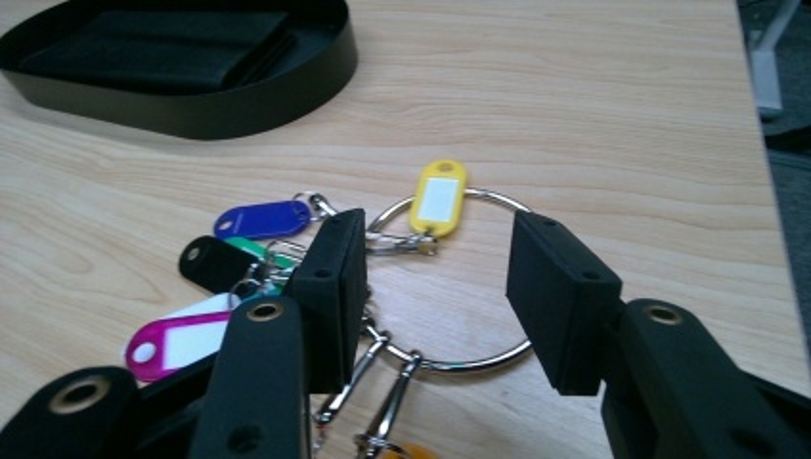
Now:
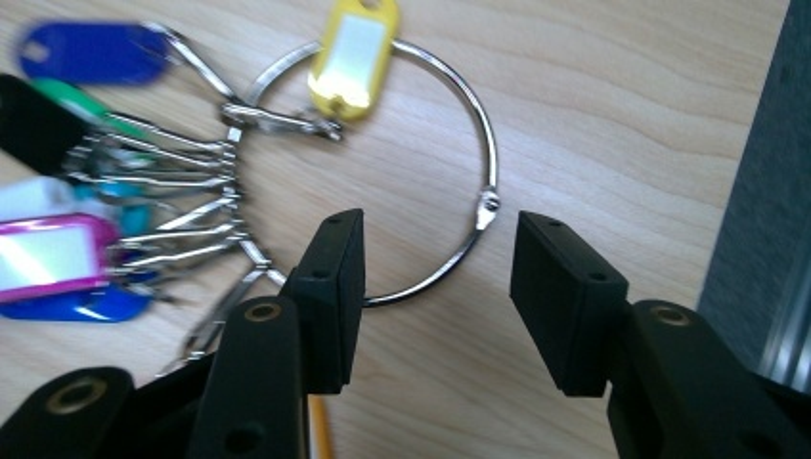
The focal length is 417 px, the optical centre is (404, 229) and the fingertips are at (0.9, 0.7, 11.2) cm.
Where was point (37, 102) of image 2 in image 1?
[224, 248]
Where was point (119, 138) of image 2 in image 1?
[276, 264]
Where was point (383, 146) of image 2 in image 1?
[467, 254]
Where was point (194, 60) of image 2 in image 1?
[329, 211]
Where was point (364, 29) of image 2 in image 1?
[443, 183]
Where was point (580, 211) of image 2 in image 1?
[648, 282]
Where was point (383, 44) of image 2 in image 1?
[458, 190]
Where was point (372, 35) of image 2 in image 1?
[449, 186]
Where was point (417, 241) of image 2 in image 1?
[507, 319]
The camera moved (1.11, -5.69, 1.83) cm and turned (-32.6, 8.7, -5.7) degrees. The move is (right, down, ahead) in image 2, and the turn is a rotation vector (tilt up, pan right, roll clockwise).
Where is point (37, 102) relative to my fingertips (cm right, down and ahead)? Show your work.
Match in image 1: (224, 248)
Lens distortion: small
Corrected for the turn = (224, 248) rotated by (32.6, -8.7, 5.7) degrees = (113, -52)
Disparity in y = -52 - 102 = -154 px
Pixels from centre = -52 - 229 = -281 px
Depth = (focal length * move down - pixels from centre * move ahead) / disparity = (417 * (-5.69) - (-281) * 1.83) / (-154) = (-2372.73 - (-514.23)) / (-154) = -1858.5 / (-154) = 12.1 cm
Right of the camera ~ -10.8 cm
Down from the camera ~ -3.7 cm
From the fingertips = (right, down, depth) - fingertips = (-10.8, -3.7, 12.1) - (0.9, 0.7, 11.2) = (-11.7, -4.4, 0.9) cm
Is that point where the fingertips would close? no
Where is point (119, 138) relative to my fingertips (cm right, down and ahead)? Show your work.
Match in image 1: (276, 264)
Lens distortion: small
Corrected for the turn = (276, 264) rotated by (32.6, -8.7, 5.7) degrees = (187, -18)
Disparity in y = -18 - 138 = -156 px
Pixels from centre = -18 - 229 = -247 px
Depth = (focal length * move down - pixels from centre * move ahead) / disparity = (417 * (-5.69) - (-247) * 1.83) / (-156) = (-2372.73 - (-452.01)) / (-156) = -1920.72 / (-156) = 12.3 cm
Right of the camera = (x - centre x) * depth / focal length = (119 - 404) * 12.3 / 417 = -8.4 cm
Down from the camera = (y - centre y) * depth / focal length = (138 - 229) * 12.3 / 417 = -2.7 cm
From the fingertips = (right, down, depth) - fingertips = (-8.4, -2.7, 12.3) - (0.9, 0.7, 11.2) = (-9.3, -3.4, 1.1) cm
Is that point where the fingertips would close? no
